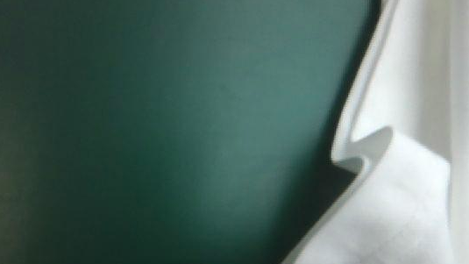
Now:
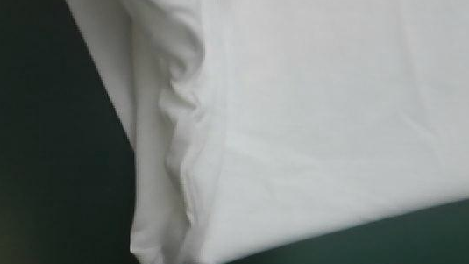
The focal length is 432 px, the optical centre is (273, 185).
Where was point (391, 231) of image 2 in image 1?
out of view
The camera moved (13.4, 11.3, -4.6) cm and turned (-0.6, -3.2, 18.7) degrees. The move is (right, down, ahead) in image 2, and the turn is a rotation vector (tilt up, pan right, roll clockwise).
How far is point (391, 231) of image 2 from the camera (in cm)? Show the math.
Same point in image 1: out of view, so can't triangulate
Depth: about 21.3 cm
